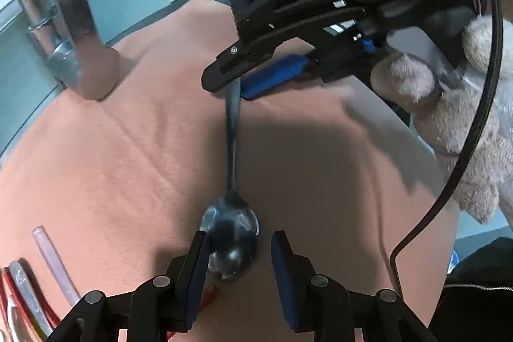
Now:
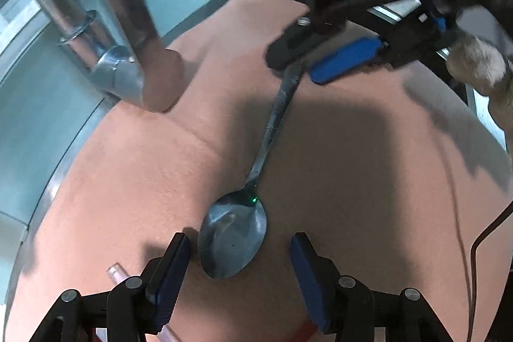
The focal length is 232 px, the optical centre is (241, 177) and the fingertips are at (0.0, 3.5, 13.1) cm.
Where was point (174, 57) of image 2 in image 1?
[113, 53]
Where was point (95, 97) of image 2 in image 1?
[50, 81]
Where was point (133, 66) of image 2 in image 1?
[76, 58]
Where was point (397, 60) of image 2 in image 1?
[329, 75]
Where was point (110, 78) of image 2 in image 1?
[60, 66]
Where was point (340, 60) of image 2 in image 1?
[268, 77]
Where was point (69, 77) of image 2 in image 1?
[32, 60]
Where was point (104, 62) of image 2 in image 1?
[58, 52]
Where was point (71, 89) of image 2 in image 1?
[33, 71]
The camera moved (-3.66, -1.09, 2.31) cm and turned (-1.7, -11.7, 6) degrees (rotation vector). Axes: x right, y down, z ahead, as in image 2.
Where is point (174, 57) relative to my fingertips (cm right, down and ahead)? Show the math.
Match in image 1: (113, 53)
Lens distortion: too large to triangulate
Depth by eye ≈ 16.0 cm
Right of the camera ≈ -5.3 cm
Down from the camera ≈ -9.5 cm
Offset = (right, down, depth) − fingertips = (-5.3, -9.5, 16.0) − (0.0, 3.5, 13.1) = (-5.3, -13.0, 2.9) cm
If I closed now, would that point be between the fingertips? no
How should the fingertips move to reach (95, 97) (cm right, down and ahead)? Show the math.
Match in image 1: (50, 81)
Lens distortion: too large to triangulate
Depth by eye ≈ 21.9 cm
Right of the camera ≈ -17.1 cm
Down from the camera ≈ -9.3 cm
Offset = (right, down, depth) − fingertips = (-17.1, -9.3, 21.9) − (0.0, 3.5, 13.1) = (-17.1, -12.8, 8.8) cm
If I closed now, would that point be between the fingertips? no
